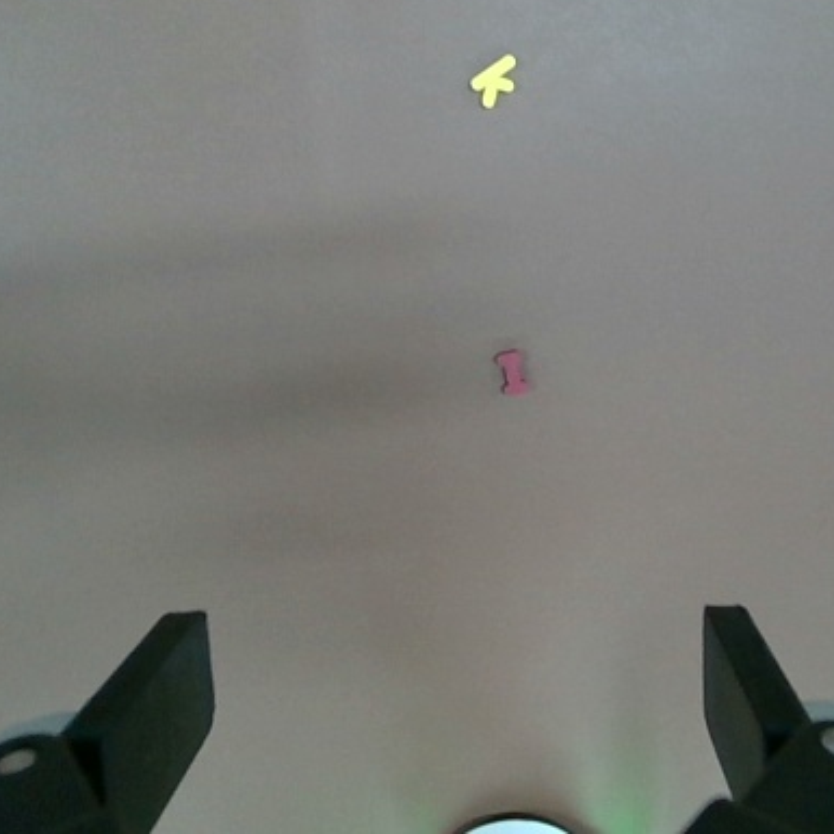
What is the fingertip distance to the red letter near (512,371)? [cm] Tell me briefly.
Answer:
Right now, the red letter near (512,371) is 44.6 centimetres from the gripper tips.
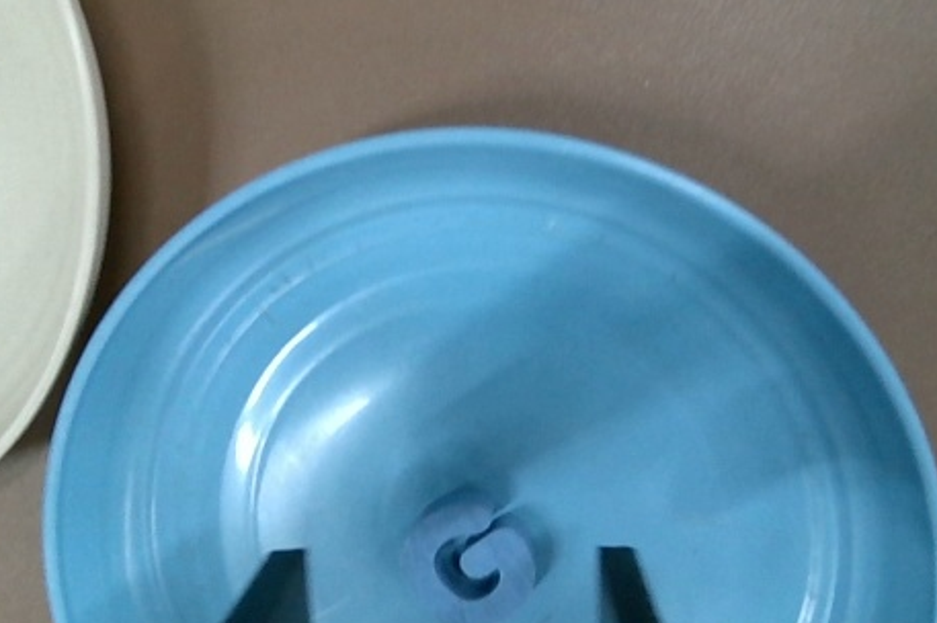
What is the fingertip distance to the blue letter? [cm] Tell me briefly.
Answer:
Right now, the blue letter is 2.0 centimetres from the gripper tips.
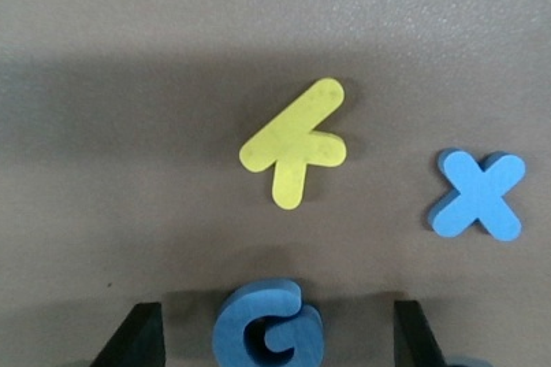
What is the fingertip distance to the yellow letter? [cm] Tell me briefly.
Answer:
Right now, the yellow letter is 6.1 centimetres from the gripper tips.
